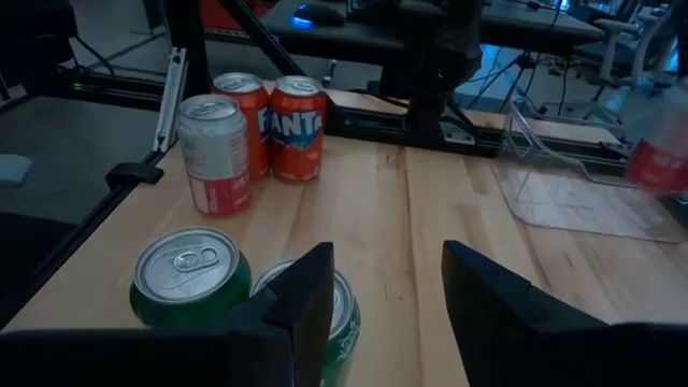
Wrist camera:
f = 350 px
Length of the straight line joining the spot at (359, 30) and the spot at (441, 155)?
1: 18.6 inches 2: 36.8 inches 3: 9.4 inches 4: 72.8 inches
1
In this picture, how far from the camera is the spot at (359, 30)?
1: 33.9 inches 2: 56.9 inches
1
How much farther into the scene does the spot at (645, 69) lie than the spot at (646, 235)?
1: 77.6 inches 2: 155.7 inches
1
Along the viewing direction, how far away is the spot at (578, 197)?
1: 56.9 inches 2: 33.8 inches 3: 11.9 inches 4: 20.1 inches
4
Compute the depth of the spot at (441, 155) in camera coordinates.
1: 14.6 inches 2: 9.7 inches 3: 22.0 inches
3
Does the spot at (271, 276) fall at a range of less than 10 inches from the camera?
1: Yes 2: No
1
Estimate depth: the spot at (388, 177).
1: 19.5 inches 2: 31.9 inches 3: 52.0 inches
1
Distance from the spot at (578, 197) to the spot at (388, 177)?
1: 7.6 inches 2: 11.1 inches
2
